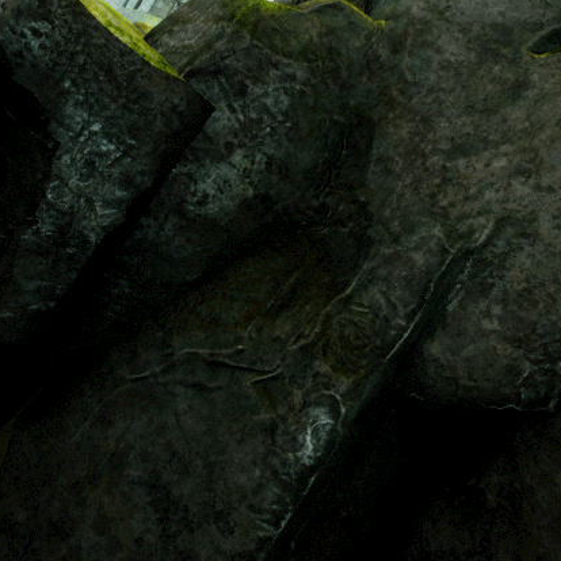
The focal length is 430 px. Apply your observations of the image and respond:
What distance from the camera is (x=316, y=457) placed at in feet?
8.69

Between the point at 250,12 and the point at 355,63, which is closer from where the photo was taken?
the point at 250,12

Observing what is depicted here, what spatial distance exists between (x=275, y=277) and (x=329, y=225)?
52 cm

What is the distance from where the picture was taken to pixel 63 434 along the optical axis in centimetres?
327

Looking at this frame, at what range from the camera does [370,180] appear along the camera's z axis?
2737mm

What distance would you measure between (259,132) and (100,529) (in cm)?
283

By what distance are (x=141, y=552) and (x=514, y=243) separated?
9.75 ft

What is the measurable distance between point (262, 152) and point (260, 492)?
209 centimetres

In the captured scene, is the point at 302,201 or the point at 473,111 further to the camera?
the point at 302,201

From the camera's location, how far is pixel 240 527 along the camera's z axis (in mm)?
2766

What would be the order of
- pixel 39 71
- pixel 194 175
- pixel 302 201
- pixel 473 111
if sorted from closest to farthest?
pixel 39 71, pixel 473 111, pixel 194 175, pixel 302 201

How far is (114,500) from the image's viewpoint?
304 cm

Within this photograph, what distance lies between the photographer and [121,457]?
3029 millimetres

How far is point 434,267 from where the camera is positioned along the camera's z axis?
8.15 ft

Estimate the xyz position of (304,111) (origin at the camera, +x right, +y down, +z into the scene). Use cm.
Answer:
(16, -113, 278)

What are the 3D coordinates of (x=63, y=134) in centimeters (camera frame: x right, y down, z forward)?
(-126, -85, 239)

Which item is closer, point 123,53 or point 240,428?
point 123,53

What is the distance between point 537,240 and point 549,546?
4.83 feet

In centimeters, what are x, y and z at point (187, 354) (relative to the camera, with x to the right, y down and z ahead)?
(-62, 47, 294)

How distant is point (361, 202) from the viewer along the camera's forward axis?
2.76 m

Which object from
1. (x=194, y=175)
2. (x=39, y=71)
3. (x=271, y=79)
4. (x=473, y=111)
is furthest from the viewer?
(x=194, y=175)

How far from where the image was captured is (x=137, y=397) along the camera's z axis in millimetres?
3057

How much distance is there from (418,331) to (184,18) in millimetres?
2596
